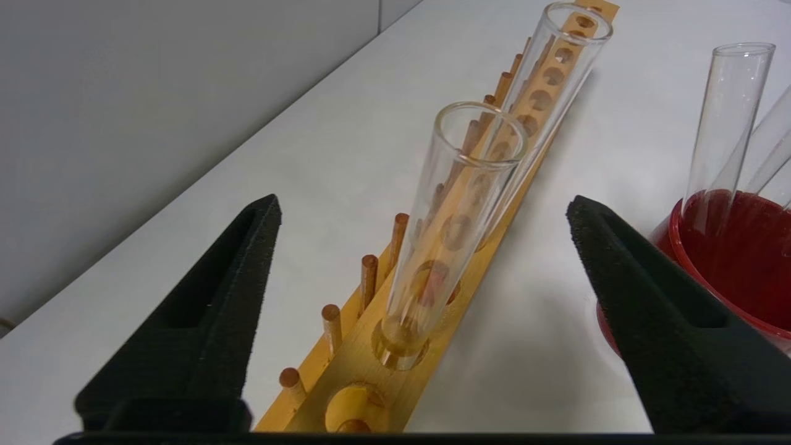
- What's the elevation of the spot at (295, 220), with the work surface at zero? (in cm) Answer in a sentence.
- It's 0.0 cm up.
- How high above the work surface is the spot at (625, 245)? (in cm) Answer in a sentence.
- Its height is 15.5 cm.
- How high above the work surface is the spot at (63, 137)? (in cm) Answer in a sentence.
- It's 7.9 cm up.
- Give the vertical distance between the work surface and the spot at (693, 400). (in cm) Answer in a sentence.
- Its height is 16.2 cm.
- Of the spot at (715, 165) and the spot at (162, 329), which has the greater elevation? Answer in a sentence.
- The spot at (162, 329) is higher.
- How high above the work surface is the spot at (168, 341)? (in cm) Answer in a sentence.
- It's 16.2 cm up.
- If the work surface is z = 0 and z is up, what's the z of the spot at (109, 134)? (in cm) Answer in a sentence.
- It's 6.7 cm up.
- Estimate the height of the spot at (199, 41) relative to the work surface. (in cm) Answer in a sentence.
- It's 8.8 cm up.
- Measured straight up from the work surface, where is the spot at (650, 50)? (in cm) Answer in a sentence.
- Its height is 0.0 cm.
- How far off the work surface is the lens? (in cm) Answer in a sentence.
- It's 23.6 cm up.
